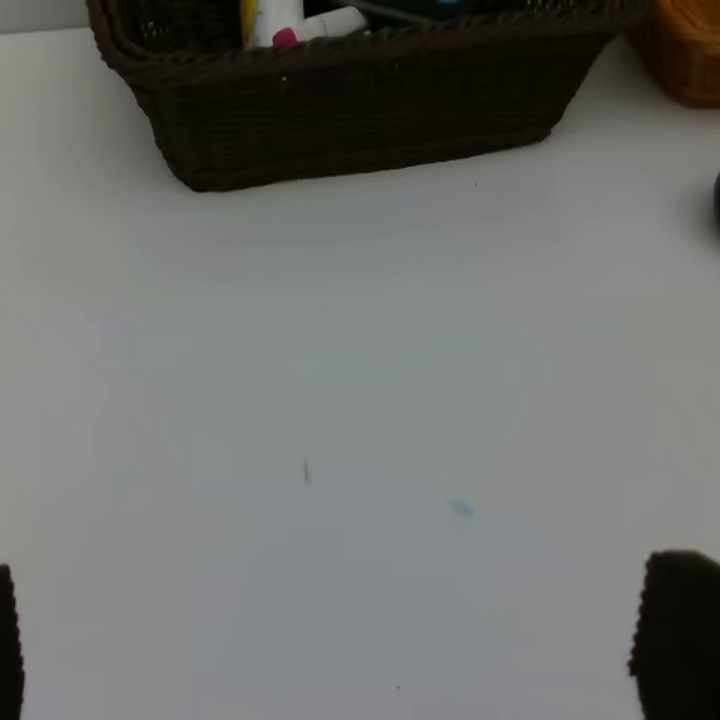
[INFO] the dark basket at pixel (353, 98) horizontal side vs hand: Right.
[INFO] the dark basket forward offset from fingertips along the approach axis: 41 centimeters.
